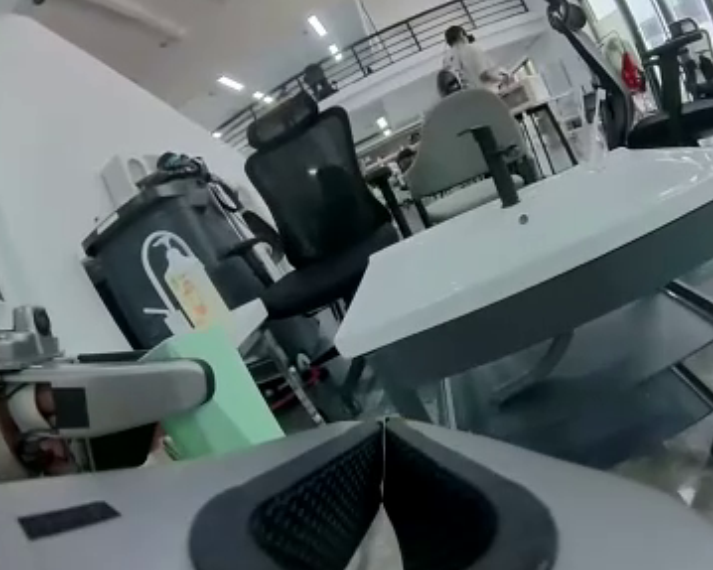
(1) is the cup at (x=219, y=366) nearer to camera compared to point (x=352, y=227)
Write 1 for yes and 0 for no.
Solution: 1
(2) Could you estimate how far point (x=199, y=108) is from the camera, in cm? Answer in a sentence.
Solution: In camera coordinates, point (x=199, y=108) has a depth of 494.9 centimeters.
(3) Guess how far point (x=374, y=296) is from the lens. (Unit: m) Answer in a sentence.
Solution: In camera coordinates, point (x=374, y=296) has a depth of 0.472 meters.
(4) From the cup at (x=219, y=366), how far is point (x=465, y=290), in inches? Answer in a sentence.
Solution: The estimated distance from point (x=465, y=290) to the cup at (x=219, y=366) is 10.3 inches.
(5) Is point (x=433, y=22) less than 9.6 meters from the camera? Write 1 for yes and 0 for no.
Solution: 1
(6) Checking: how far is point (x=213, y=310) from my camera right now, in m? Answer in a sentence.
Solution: Seen from the camera, point (x=213, y=310) lies at a depth of 0.792 meters.
